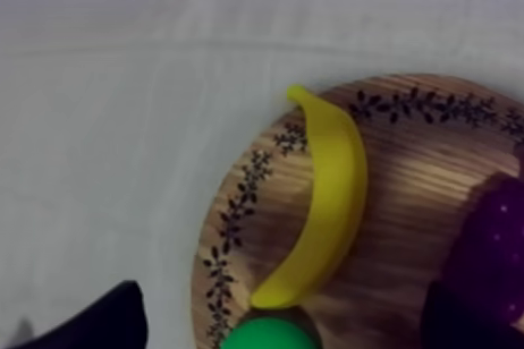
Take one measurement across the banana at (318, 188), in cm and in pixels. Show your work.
Actual size: about 12.5 cm
Opposite edges: (298, 302), (333, 105)
Size in pixels = sqrt((333 - 298)^2 + (302 - 105)^2) = 200 px
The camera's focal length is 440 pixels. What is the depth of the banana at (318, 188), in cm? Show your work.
Depth = focal length * actual size / size in pixels = 440 * 12.5 / 200 = 27.5 cm
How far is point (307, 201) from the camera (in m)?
0.296
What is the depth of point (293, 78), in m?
0.306
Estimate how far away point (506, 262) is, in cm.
21.4
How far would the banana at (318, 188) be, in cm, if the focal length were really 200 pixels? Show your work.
Depth = focal length * actual size / size in pixels = 200 * 12.5 / 200 = 12.5 cm
